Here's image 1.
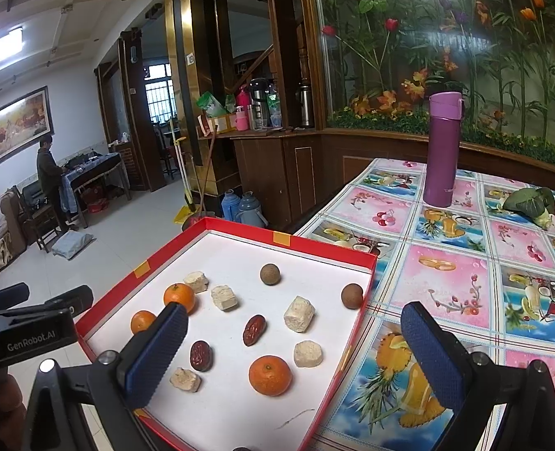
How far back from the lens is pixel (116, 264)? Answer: 183.2 centimeters
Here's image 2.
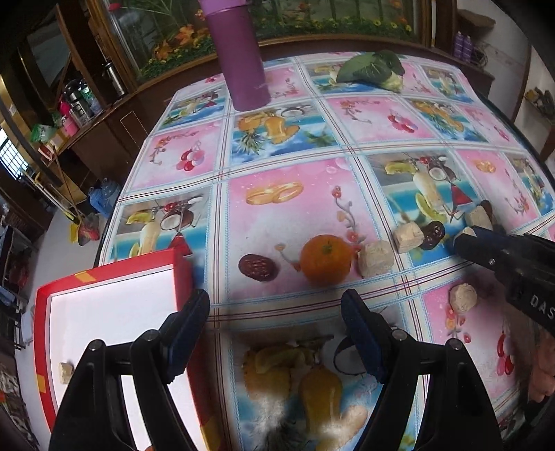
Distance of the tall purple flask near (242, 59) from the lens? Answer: 22.3 centimeters
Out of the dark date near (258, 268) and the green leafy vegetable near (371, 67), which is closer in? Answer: the dark date
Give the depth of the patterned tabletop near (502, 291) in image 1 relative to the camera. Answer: 21.6 centimeters
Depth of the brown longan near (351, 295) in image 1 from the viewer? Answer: 24.1 centimeters
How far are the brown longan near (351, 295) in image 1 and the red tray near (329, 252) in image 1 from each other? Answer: 7.5 centimeters
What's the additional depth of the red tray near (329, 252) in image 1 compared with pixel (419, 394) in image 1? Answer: 15.3 centimeters
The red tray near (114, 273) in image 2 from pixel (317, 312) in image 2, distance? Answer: 17.9 centimeters
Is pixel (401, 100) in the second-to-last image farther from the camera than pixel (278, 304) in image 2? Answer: yes
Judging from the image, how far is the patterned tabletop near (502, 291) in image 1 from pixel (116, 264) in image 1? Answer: 232.9 centimeters
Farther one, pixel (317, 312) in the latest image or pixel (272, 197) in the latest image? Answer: pixel (272, 197) in the latest image
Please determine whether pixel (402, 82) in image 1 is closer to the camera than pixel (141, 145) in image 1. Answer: yes
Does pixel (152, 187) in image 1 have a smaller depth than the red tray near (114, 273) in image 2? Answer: no
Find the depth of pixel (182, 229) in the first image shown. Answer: 212.2 centimeters
